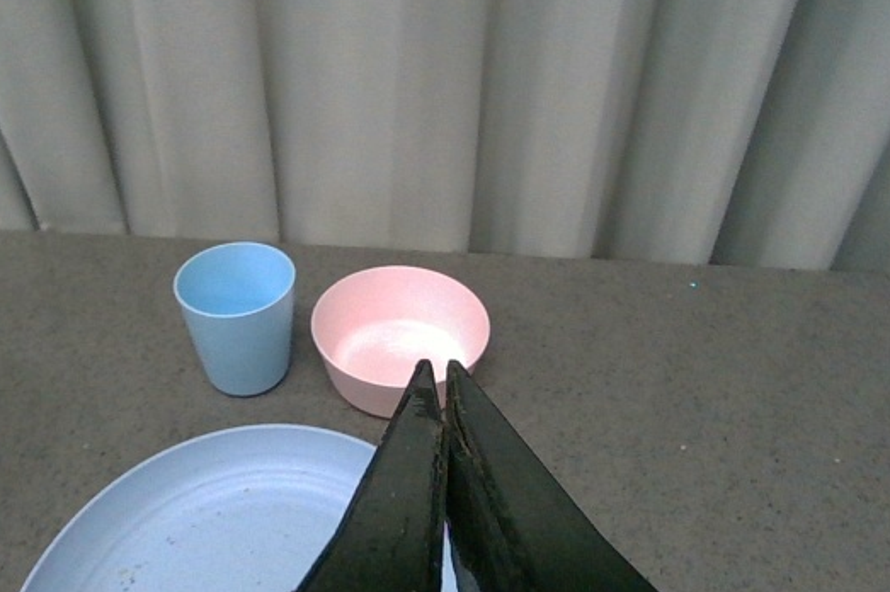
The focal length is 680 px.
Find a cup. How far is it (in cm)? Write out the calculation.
Location: (235, 286)
Edges: (234, 244), (234, 395)
Size in the image = 395 − 244 = 151 px
Physical size ≈ 10.3 cm
Depth = focal length × physical size / size in the image = 680 × 10.3 / 151 = 46.4 cm
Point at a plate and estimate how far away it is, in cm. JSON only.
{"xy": [208, 531], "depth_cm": 36.8}
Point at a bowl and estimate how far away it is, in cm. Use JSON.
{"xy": [387, 318], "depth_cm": 51.5}
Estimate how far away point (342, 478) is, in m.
0.387
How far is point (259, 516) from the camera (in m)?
0.375
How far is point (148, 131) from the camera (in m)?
0.577
